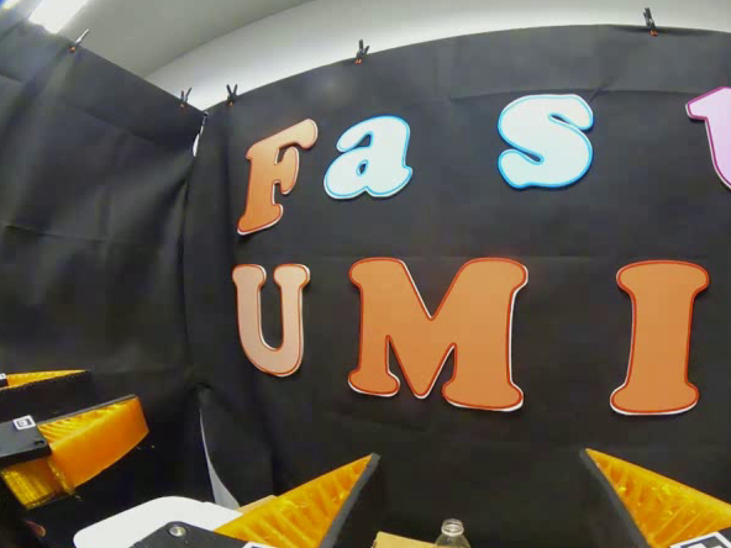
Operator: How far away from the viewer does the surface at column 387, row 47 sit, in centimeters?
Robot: approx. 86.4 cm
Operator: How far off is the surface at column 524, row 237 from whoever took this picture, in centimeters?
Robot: approx. 64.0 cm
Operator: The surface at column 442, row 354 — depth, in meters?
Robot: approx. 0.686 m
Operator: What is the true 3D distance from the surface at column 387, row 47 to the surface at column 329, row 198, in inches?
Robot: approx. 18.7 in
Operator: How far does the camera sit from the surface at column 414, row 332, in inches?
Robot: approx. 28.3 in
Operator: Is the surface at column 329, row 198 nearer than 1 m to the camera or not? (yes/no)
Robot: yes
